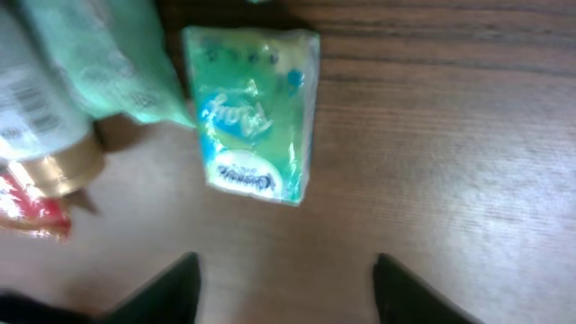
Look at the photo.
In which direction, rightward or leftward from the camera, would a sideways sweep of the small packet at (32, 215) bring it into contact with the teal packet at (253, 67)? Rightward
If the teal packet at (253, 67) were pushed straight away from the small packet at (32, 215), which way would it move from the camera's view, left or right? Right
